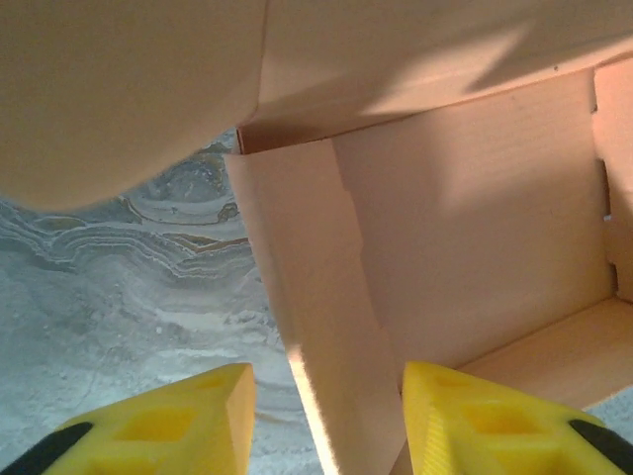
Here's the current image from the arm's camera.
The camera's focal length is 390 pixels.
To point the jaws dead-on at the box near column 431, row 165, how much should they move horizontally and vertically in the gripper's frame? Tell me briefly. Shift it 3.8 cm to the right and 3.5 cm up.
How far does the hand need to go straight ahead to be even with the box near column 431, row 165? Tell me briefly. Approx. 6.9 cm.
